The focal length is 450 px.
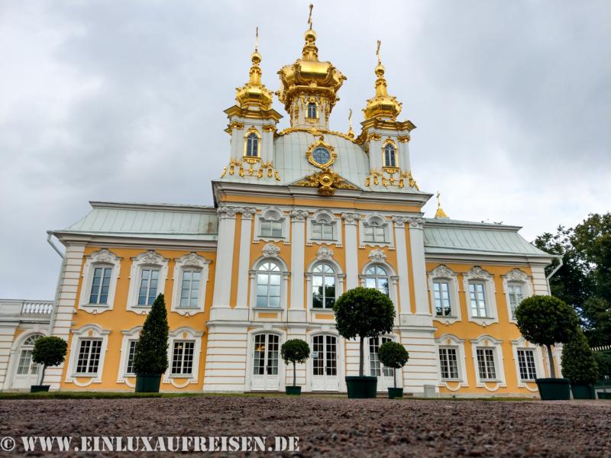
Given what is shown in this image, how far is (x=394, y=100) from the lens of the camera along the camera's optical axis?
30.7m

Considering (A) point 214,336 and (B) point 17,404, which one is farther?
(A) point 214,336

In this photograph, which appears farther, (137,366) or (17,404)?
(137,366)

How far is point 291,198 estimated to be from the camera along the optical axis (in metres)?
26.4

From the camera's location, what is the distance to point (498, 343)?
26.5 metres

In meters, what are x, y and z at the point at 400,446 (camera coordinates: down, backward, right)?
(2.74, -5.69, 1.19)

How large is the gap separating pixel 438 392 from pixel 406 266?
7.01 m

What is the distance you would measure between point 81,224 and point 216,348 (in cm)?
1106

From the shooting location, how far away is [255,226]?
84.0ft

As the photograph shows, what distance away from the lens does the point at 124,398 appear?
559 inches

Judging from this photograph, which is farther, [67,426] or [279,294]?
[279,294]

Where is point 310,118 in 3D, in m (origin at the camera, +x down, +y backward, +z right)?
(-7.96, -32.62, 0.36)

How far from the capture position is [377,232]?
26.8 m

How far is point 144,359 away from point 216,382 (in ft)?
20.1

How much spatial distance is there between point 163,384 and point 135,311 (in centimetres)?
415

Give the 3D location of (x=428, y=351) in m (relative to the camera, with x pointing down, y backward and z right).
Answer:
(6.68, -24.67, 6.72)

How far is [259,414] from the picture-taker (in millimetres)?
8531

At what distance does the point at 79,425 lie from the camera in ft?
22.5

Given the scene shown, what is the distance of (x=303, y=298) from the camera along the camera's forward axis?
80.5ft

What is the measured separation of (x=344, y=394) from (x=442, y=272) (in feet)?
33.3

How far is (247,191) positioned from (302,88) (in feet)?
37.5

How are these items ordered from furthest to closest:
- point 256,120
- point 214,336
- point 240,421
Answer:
point 256,120, point 214,336, point 240,421

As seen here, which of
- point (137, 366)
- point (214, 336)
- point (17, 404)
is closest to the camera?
point (17, 404)
